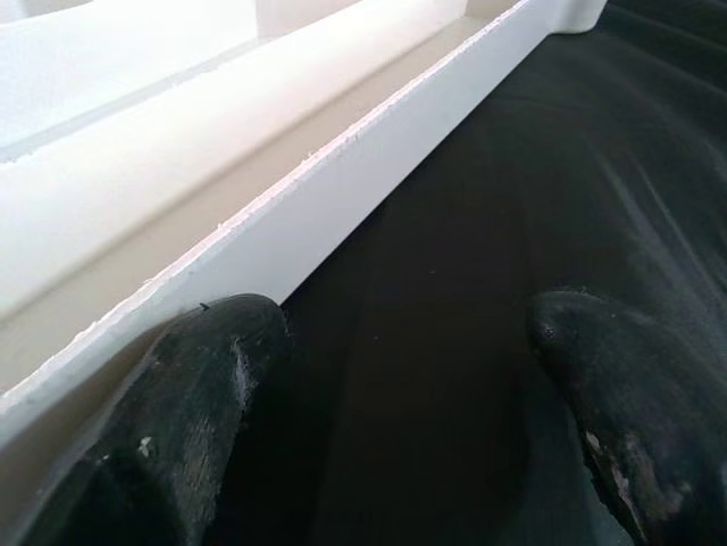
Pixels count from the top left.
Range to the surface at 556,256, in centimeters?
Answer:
Roughly 14.1 cm from the viewpoint.
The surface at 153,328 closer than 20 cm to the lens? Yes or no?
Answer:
Yes
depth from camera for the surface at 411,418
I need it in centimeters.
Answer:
It's roughly 9.9 cm from the lens.
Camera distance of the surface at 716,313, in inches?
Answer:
4.9 in or so.
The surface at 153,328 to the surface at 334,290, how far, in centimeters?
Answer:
roughly 5.4 cm
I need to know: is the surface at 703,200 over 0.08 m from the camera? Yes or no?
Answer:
Yes
